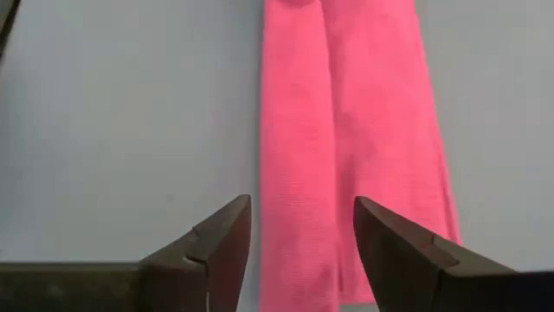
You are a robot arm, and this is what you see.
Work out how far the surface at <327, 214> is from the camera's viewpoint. Somewhere near 0.150 metres.
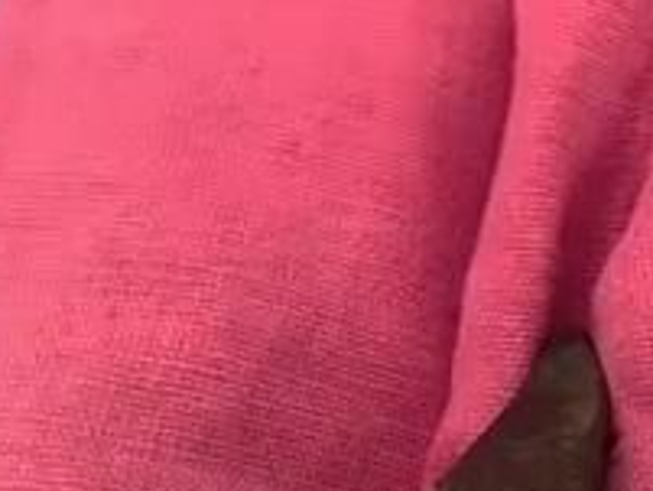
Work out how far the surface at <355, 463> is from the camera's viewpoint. Somewhere near 0.118 metres.
